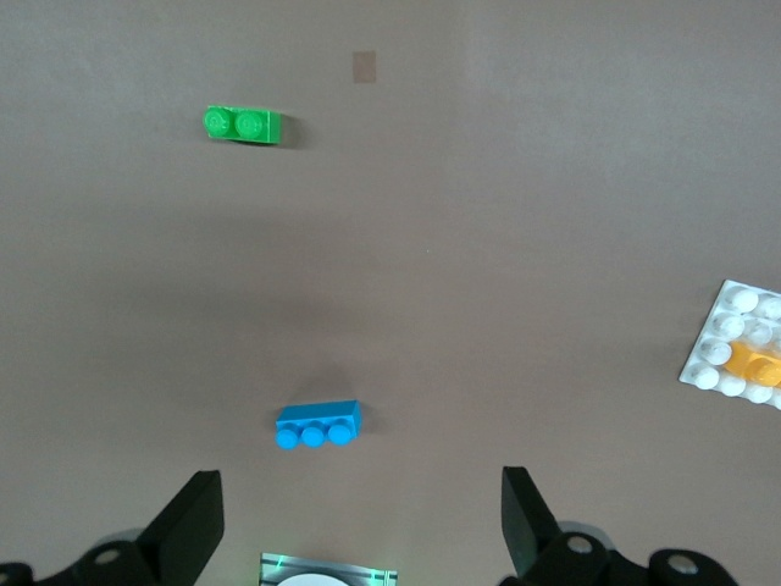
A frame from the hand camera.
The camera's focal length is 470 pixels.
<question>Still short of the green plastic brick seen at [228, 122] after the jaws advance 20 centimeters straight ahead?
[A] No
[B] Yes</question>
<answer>B</answer>
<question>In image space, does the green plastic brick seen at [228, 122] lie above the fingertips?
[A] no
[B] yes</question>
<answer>B</answer>
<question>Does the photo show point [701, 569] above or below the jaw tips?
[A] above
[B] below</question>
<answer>B</answer>
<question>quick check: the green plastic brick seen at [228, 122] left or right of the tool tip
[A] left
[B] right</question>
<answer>A</answer>
